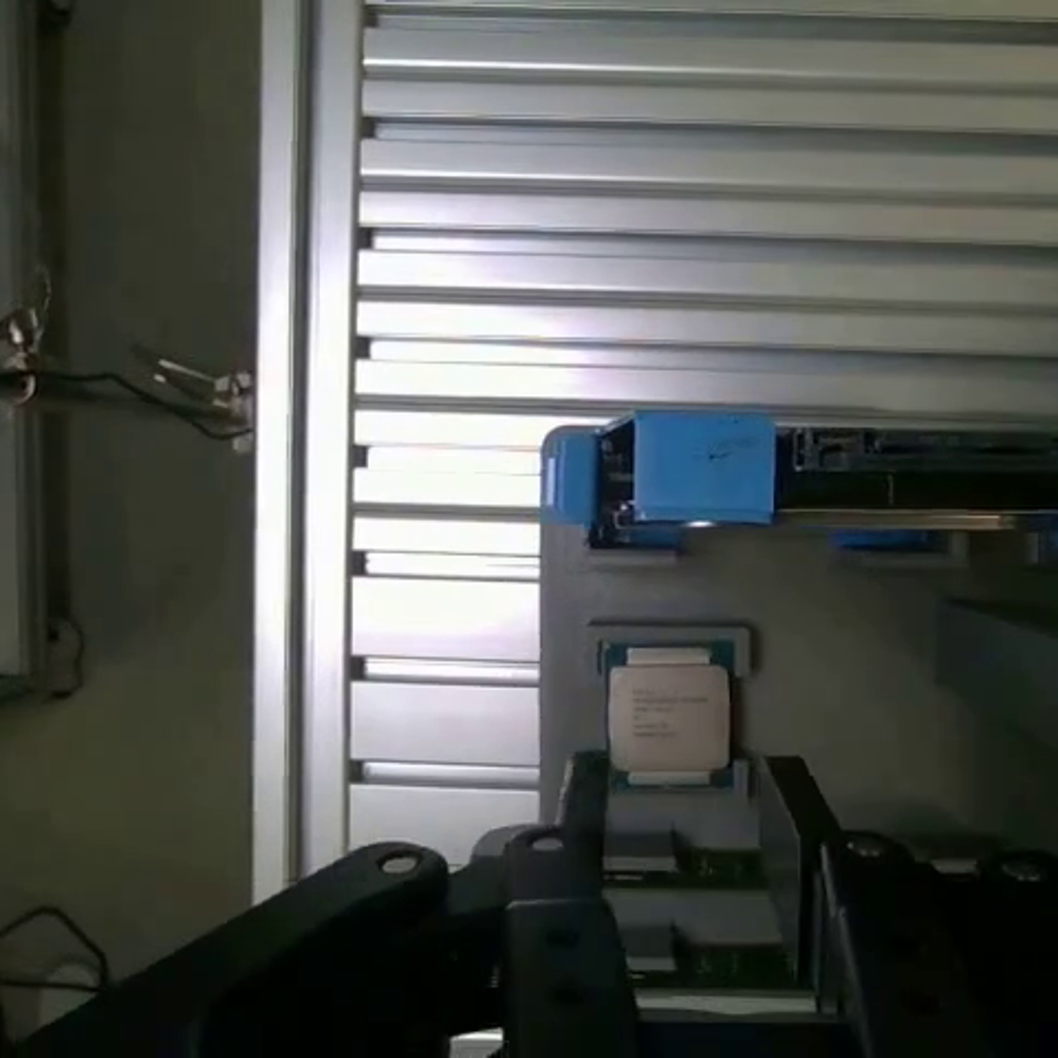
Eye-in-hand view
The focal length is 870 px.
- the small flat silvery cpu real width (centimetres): 4.2
